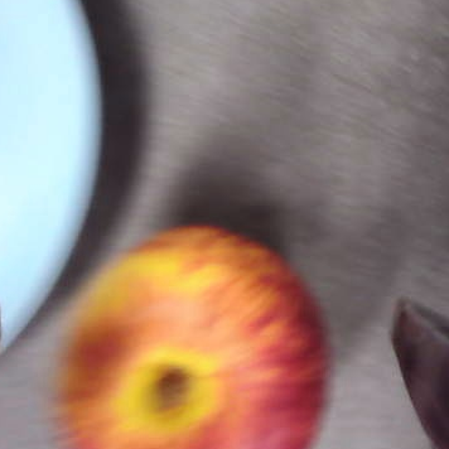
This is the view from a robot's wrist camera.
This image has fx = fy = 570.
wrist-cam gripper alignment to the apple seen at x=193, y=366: 0.001 m to the left and 0.009 m down
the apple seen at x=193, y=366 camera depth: 0.129 m
